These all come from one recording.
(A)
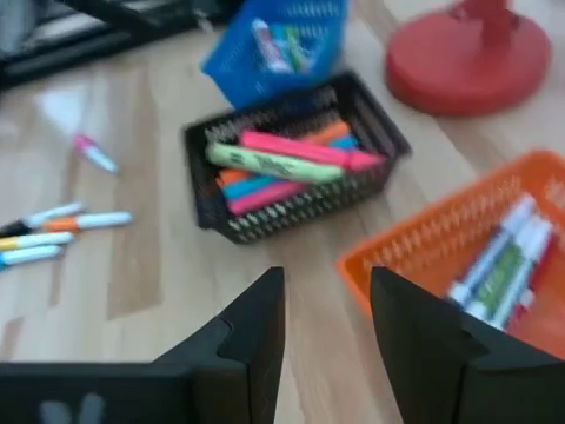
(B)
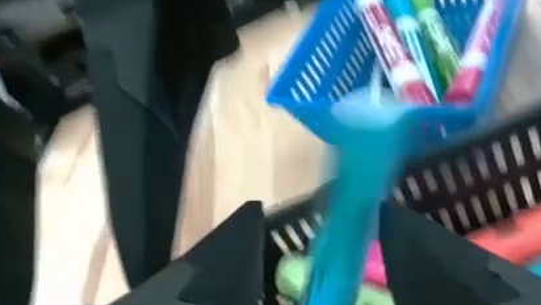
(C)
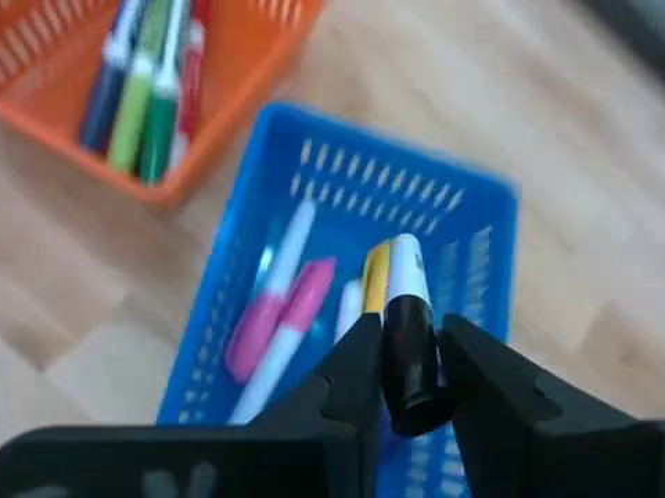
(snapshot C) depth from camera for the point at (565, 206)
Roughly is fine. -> Roughly 10 inches.
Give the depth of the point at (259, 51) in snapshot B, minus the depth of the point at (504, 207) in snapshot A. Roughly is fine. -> 5 inches.
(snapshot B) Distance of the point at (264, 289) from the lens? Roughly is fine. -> Roughly 7 inches.
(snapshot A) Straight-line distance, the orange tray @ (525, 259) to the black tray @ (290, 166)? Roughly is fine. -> Roughly 7 inches.
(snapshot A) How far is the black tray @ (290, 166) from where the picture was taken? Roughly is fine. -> Roughly 12 inches.
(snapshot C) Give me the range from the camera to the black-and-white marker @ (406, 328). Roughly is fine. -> Roughly 4 inches.
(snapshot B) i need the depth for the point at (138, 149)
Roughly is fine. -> Roughly 3 inches.
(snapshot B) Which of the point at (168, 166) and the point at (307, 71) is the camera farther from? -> The point at (307, 71).
